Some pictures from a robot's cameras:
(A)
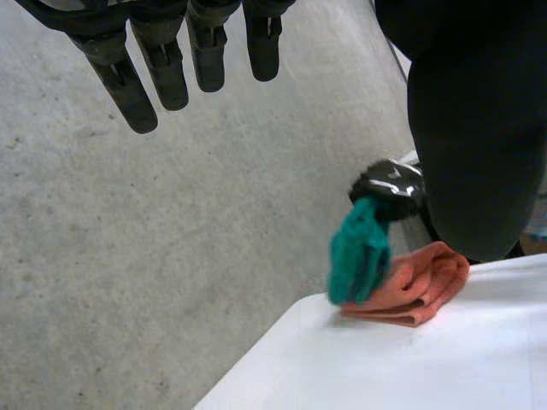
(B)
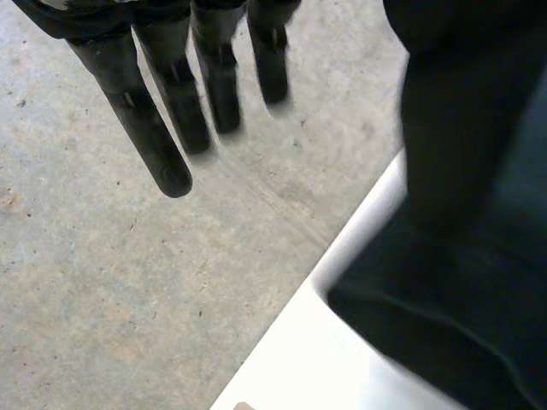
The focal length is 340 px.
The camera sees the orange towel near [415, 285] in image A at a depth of 56.4 cm.
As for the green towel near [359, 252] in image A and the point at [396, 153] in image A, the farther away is the point at [396, 153] in image A.
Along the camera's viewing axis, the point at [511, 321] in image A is 45.9 cm out.
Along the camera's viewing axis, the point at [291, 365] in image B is 37.8 cm out.
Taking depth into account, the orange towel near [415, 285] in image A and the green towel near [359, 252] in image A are 10.8 cm apart.
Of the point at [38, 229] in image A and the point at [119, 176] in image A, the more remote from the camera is the point at [119, 176] in image A.
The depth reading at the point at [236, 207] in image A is 87.9 cm.
